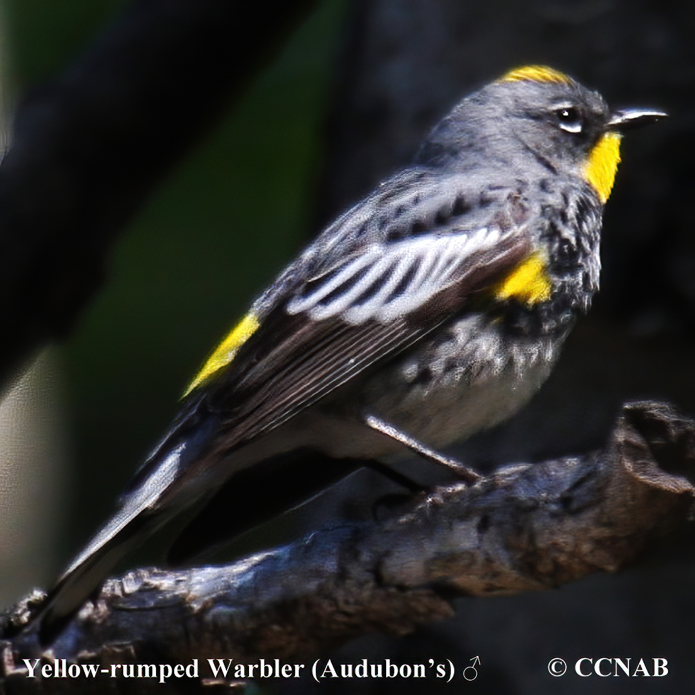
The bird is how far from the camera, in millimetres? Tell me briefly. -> The bird has a depth from the camera of 217mm.
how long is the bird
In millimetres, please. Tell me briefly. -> Tip to tip, the bird measures about 123mm.
